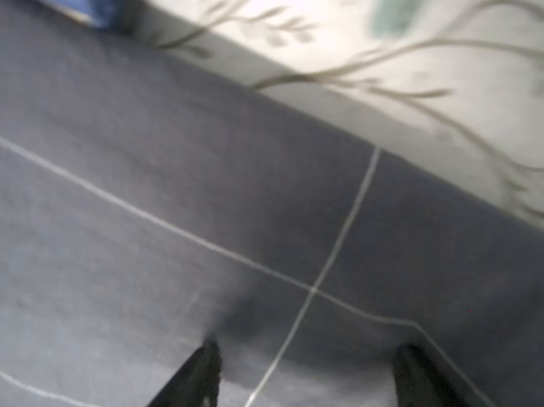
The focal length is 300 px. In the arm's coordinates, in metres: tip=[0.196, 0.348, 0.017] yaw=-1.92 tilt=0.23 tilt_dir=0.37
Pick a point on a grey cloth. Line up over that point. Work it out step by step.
Grey cloth: at (179, 214)
Spot straight below the gripper: (316, 365)
Offset right in the image ≈ -0.038 m
Offset up in the image ≈ 0.047 m
Image right, in the arm's axes = (cos(yaw), sin(yaw)) = (cos(-1.92), sin(-1.92)) = (-0.342, -0.940)
Image up, in the arm's axes = (-sin(yaw), cos(yaw)) = (0.940, -0.342)
Move = offset right × image right + offset up × image up = -0.038 × (-0.342, -0.940) + 0.047 × (0.940, -0.342) = (0.057, 0.020) m
New position = tip + move = (0.196, 0.348) + (0.057, 0.020) = (0.253, 0.368) m
Distance to move = √(0.057² + 0.020²) = 0.060 m
Lined up before moving (within 0.02 m)? 0.060 ≥ 0.02, so no
